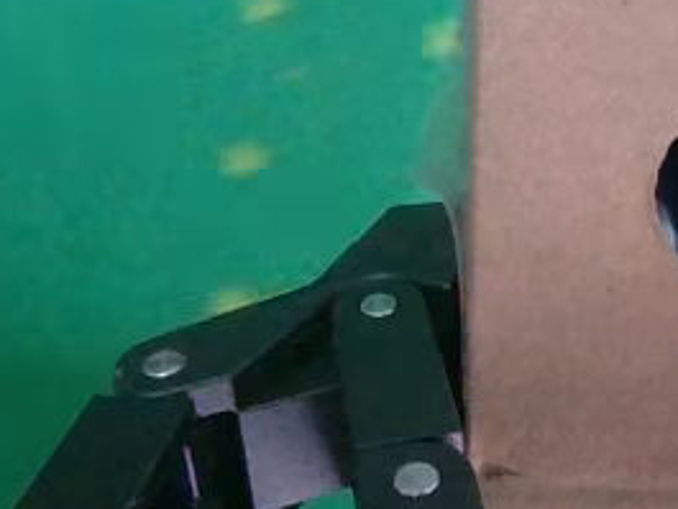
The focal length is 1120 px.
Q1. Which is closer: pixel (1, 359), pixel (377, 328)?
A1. Pixel (377, 328).

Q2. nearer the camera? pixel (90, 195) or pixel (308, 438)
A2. Pixel (308, 438).

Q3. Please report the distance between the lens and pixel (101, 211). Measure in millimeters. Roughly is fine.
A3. 463 millimeters.

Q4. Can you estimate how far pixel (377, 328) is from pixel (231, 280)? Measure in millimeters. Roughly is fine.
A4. 341 millimeters.

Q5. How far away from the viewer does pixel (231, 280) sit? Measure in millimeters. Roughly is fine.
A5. 457 millimeters.

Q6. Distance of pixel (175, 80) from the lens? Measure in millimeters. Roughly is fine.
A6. 461 millimeters.

